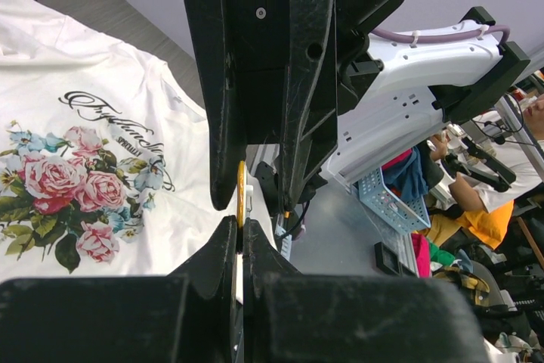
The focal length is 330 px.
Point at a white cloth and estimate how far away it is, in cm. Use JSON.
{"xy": [66, 159], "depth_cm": 43.2}
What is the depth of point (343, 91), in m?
0.302
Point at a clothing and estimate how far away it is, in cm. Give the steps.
Pixel: (402, 175)
Endpoints: (398, 162), (422, 195)
Size in pixels = √((422 − 398)² + (195 − 162)²) = 41 px
Physical size ≈ 12.7 cm
Distance from the camera = focal length × physical size ÷ size in pixels = 330 × 12.7 ÷ 41 = 102.2 cm
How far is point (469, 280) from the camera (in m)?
1.278
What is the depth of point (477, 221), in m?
1.574
